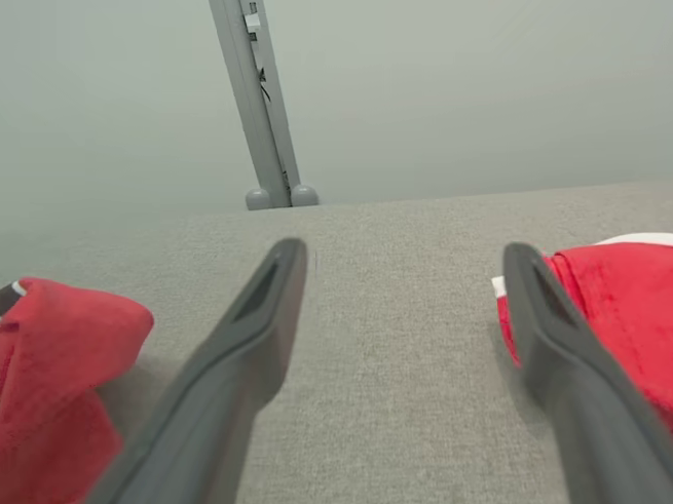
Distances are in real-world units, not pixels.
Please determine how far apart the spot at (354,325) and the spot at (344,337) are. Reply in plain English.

The spot at (354,325) and the spot at (344,337) are 10 millimeters apart.

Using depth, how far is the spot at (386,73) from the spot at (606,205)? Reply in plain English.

The distance separating the spot at (386,73) and the spot at (606,205) is roughly 361 millimeters.

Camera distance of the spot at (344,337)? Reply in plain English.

The spot at (344,337) has a depth from the camera of 295 millimeters.

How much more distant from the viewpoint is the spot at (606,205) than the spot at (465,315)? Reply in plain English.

The extra depth of the spot at (606,205) over the spot at (465,315) is 92 millimeters.

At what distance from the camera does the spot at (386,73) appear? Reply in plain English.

The z-distance from the camera to the spot at (386,73) is 644 millimeters.

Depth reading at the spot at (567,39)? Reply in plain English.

Seen from the camera, the spot at (567,39) lies at a depth of 578 millimeters.

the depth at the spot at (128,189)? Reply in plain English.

The distance from the camera to the spot at (128,189) is 810 millimeters.

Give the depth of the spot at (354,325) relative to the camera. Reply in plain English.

The spot at (354,325) lies at roughly 301 millimeters from the camera.

